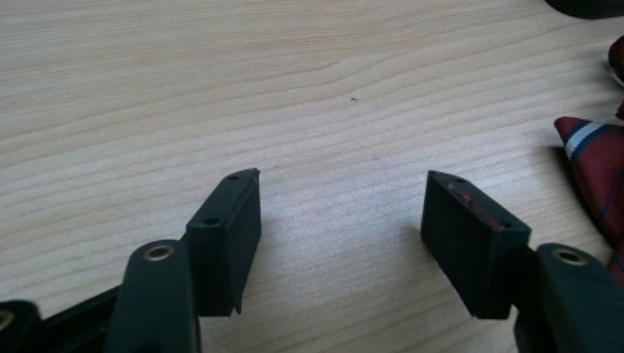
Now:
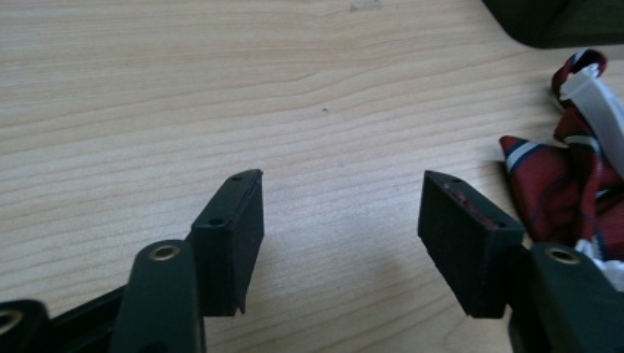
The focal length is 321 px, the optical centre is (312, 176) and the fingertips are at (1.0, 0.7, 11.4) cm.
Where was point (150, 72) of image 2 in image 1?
[167, 69]
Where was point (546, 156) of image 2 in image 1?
[614, 138]
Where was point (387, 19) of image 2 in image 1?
out of view
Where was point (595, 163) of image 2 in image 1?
out of view
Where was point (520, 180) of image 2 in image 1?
[583, 166]
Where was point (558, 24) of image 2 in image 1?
out of view
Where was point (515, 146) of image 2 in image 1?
[576, 128]
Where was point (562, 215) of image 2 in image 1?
out of view
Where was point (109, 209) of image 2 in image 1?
[130, 215]
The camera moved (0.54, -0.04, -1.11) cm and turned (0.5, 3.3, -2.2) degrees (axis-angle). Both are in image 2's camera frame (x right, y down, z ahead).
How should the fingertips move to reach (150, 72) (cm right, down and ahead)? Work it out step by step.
Same point in image 1: (167, 69)
Lens distortion: small
Corrected for the turn = (167, 69) rotated by (-0.5, -3.3, 2.2) degrees = (149, 63)
Disparity in y = 63 - 72 = -9 px, too small to triangulate
Depth by eye: about 15.5 cm
Right of the camera = (x - centre x) * depth / focal length = (150 - 312) * 15.5 / 321 = -7.8 cm
Down from the camera = (y - centre y) * depth / focal length = (72 - 176) * 15.5 / 321 = -5.0 cm
From the fingertips = (right, down, depth) - fingertips = (-7.8, -5.0, 15.5) - (1.0, 0.7, 11.4) = (-8.8, -5.7, 4.1) cm
Is that point where the fingertips would close? no
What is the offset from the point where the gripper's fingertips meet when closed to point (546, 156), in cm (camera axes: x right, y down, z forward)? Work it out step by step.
Same point in image 1: (614, 138)
Lens distortion: small
Corrected for the turn = (614, 138) rotated by (-0.5, -3.3, 2.2) degrees = (582, 153)
Disparity in x = 582 - 546 = 36 px
Pixels from centre = 582 - 312 = 270 px
Depth = (focal length * move right - pixels from centre * move ahead) / disparity = (321 * 0.54 - 270 * (-1.11)) / 36 = (173.34 - (-299.7)) / 36 = 473.04 / 36 = 13.1 cm
Right of the camera: about 9.7 cm
Down from the camera: about -0.8 cm
From the fingertips = (right, down, depth) - fingertips = (9.7, -0.8, 13.1) - (1.0, 0.7, 11.4) = (8.7, -1.5, 1.7) cm
Is that point where the fingertips would close? no
